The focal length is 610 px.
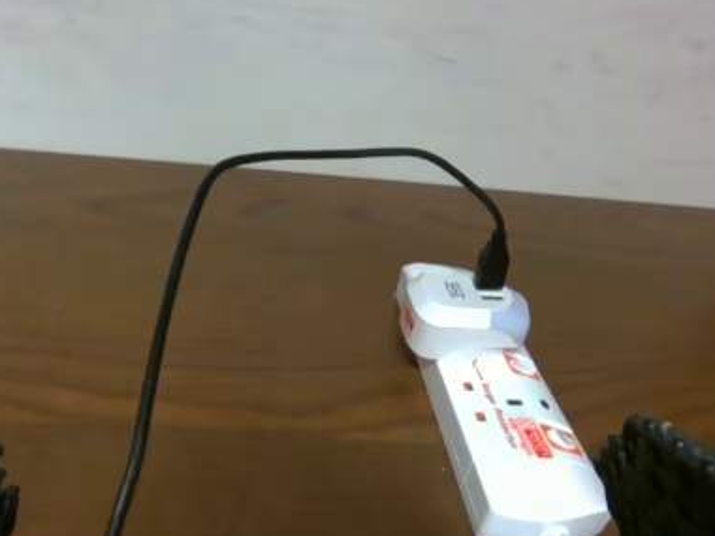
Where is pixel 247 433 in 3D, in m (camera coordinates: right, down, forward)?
(-0.058, 0.087, 0.316)

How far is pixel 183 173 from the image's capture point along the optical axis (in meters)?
0.58

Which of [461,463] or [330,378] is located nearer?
[461,463]

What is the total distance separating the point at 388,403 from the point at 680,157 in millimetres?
479

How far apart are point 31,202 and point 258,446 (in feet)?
1.05

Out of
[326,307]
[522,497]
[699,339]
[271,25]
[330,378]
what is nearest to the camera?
[522,497]

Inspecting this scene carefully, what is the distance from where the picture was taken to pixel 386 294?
1.482ft

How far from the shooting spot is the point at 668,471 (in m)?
0.08

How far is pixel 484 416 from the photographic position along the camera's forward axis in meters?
0.32

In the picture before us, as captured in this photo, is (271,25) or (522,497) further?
(271,25)

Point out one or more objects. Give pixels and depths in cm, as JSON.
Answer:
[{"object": "charger", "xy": [493, 264], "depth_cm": 35.6}, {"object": "socket", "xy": [508, 425], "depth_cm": 31.8}, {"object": "white adapter", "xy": [461, 307], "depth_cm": 34.4}]

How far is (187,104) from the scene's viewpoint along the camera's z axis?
1.867ft

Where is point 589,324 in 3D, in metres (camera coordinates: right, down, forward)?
(0.165, 0.040, 0.461)

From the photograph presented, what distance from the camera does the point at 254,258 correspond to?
0.47 meters

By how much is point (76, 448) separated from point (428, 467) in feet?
0.58

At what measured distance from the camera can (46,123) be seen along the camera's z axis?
55.9 centimetres

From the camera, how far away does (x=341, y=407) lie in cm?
34.5

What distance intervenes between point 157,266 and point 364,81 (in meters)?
0.28
